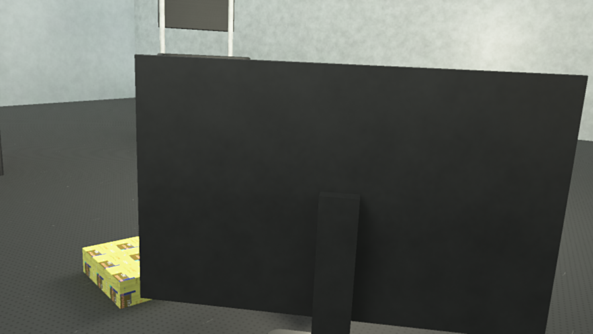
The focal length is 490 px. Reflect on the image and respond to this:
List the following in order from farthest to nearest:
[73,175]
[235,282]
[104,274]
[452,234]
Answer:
[73,175] > [104,274] > [235,282] > [452,234]

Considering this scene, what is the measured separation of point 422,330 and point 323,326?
0.260 metres

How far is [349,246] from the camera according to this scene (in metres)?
0.673

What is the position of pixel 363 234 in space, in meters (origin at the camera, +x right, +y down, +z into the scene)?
(0.094, 0.095, 0.695)

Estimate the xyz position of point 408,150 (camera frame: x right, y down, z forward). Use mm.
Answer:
(150, -22, 662)

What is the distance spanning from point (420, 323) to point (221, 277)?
0.299 meters

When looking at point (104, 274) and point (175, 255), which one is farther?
point (104, 274)

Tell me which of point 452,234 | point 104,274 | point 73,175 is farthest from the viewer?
point 73,175

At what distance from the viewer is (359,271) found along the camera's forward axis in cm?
70.7

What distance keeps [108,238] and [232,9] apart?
1898 millimetres

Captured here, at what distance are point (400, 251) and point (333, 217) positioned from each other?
0.110 metres

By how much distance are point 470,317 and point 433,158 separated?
0.774 ft

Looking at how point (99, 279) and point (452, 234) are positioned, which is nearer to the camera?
point (452, 234)

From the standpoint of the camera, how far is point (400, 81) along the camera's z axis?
2.117 ft

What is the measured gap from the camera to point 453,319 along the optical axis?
0.702m

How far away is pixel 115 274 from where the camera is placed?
0.917 meters

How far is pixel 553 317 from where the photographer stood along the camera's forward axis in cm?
94.4

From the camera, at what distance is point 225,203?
0.713 metres

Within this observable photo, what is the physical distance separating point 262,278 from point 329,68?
0.318 meters

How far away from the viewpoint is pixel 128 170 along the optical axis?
6.404ft

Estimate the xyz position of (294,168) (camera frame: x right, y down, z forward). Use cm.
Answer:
(-0.2, 0.2, 68.8)

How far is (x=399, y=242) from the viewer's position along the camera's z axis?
27.16 inches

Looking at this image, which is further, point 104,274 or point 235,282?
point 104,274
